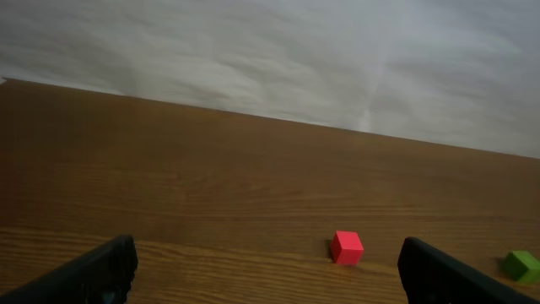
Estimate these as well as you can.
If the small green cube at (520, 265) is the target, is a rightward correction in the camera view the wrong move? no
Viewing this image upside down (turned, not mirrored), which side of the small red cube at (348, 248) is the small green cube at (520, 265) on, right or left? left
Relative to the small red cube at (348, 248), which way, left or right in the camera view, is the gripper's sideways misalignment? left
